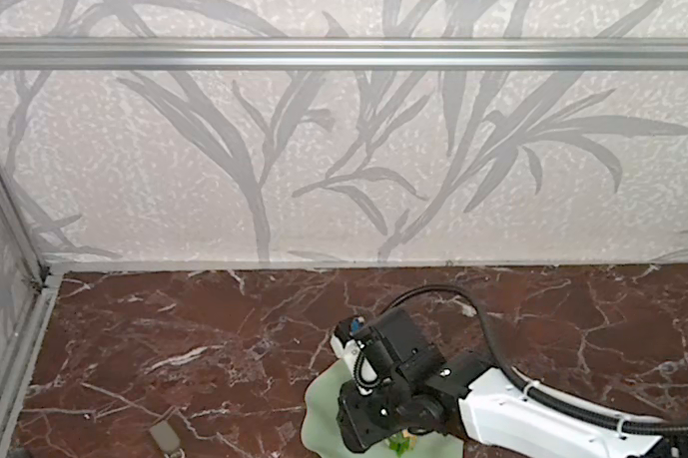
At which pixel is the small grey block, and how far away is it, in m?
(168, 441), 0.986 m
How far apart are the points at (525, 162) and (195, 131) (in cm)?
50.2
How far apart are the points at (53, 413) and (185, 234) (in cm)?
36.0
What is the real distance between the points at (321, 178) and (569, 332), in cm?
46.0
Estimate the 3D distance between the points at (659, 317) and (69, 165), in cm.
95.5
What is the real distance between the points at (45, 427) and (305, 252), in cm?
49.8
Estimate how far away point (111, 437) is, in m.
1.03
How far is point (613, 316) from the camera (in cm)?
117.9
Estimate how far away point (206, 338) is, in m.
1.15
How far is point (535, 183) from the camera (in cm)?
116.1
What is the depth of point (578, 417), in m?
0.59
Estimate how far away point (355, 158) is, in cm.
112.1
